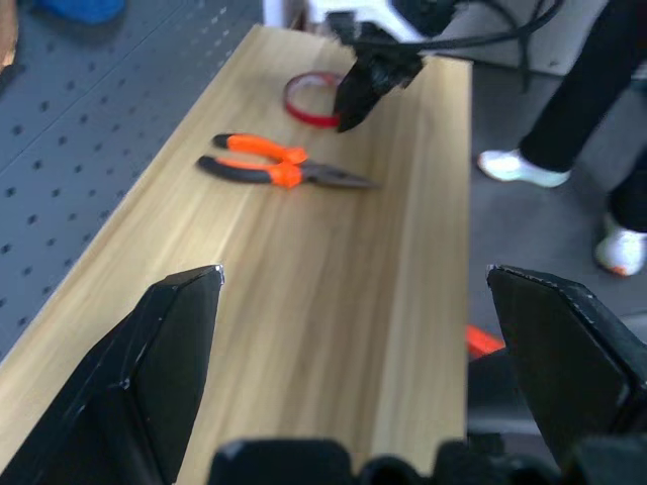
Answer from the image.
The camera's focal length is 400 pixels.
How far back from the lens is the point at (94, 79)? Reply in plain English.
The range from the camera to the point at (94, 79) is 27.3 cm.

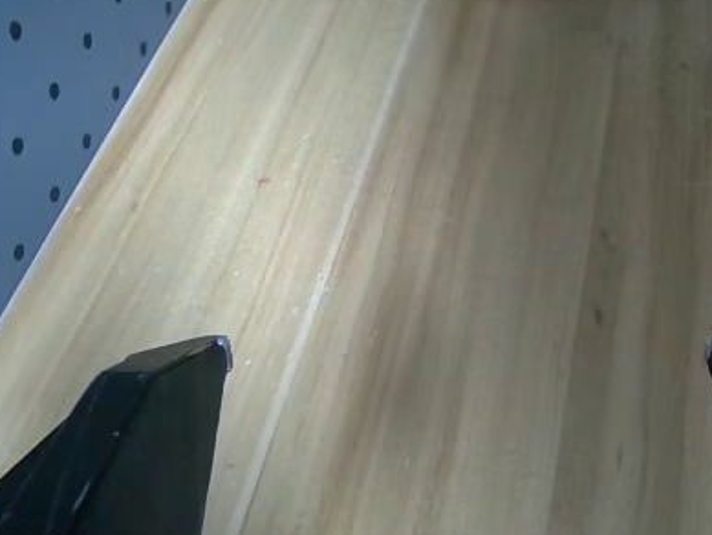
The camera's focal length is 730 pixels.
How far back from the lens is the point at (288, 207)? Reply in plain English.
The range from the camera to the point at (288, 207) is 26.8 cm.

